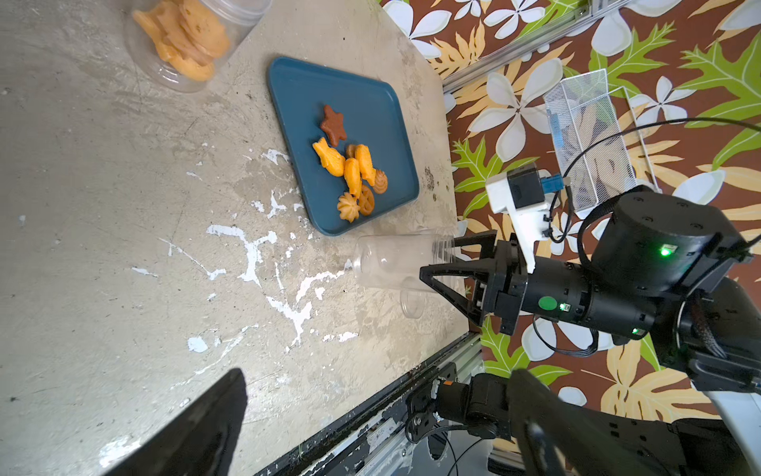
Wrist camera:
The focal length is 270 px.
Query: Gripper yanks the jar at <183, 37> sideways, camera view: which way does it go, right or left?
Result: right
Query: Seen from the wrist camera, should the robot steer its gripper right or left to retreat from the jar at <183, 37>?
Result: right
